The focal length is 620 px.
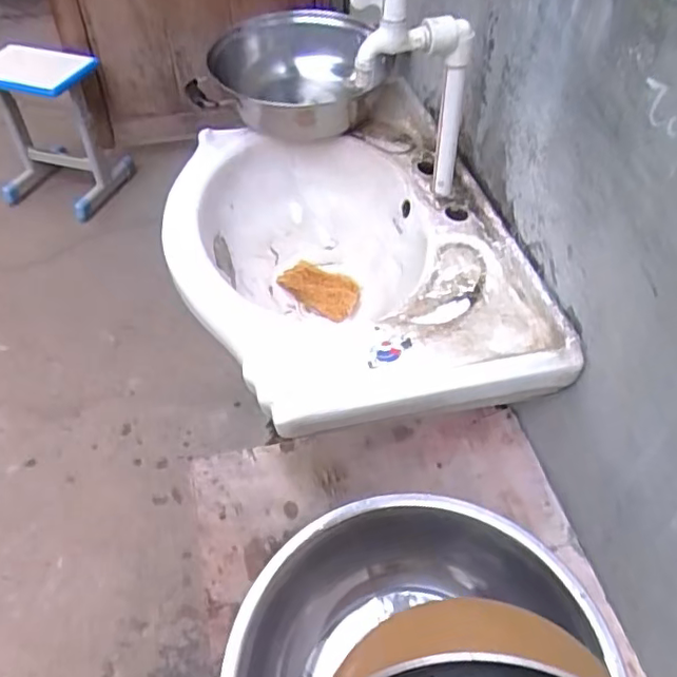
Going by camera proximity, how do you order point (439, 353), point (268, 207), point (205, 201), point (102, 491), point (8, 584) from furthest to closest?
point (102, 491) > point (8, 584) > point (268, 207) > point (205, 201) > point (439, 353)

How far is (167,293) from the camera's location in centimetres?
180.1

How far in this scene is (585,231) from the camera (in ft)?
2.019

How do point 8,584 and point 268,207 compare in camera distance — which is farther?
point 8,584

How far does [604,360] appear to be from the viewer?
2.060ft

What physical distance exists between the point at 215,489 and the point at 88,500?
2.413 feet

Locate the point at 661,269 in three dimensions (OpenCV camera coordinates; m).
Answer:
(0.269, -0.057, 0.517)

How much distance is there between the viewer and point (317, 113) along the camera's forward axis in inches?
33.74

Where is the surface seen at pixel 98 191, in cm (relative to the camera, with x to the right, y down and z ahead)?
(-78.9, -48.4, 204.8)

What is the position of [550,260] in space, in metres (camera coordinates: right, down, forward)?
(0.233, -0.085, 0.684)

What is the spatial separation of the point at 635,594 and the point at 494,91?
22.80 inches

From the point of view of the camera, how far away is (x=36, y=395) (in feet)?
5.139

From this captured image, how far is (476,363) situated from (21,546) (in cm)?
112.9

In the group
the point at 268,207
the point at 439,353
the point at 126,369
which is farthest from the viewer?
the point at 126,369

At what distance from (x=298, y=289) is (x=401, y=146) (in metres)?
0.255

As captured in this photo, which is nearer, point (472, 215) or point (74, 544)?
point (472, 215)

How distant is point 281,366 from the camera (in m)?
0.644

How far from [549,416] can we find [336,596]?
0.322 m

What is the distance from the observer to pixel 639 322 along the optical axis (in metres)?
0.563

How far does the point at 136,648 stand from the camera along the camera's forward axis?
1199 millimetres

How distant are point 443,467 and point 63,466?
1.010 meters

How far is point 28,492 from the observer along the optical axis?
1400 millimetres

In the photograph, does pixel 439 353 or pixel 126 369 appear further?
pixel 126 369
